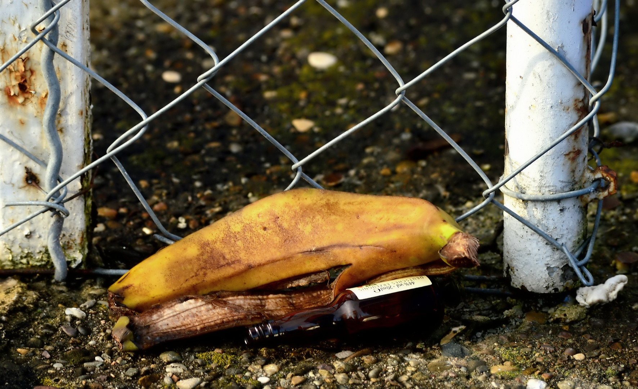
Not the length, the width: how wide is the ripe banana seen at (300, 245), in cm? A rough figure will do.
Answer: 4 centimetres
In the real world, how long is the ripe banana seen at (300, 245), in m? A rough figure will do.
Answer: 0.17 metres
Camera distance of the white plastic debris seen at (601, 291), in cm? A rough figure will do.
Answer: 47 centimetres
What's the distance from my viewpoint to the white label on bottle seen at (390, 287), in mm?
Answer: 434 millimetres
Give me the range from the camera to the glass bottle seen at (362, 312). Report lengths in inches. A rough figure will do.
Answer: 17 inches
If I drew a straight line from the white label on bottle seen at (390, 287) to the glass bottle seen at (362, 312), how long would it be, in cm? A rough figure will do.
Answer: 2 centimetres
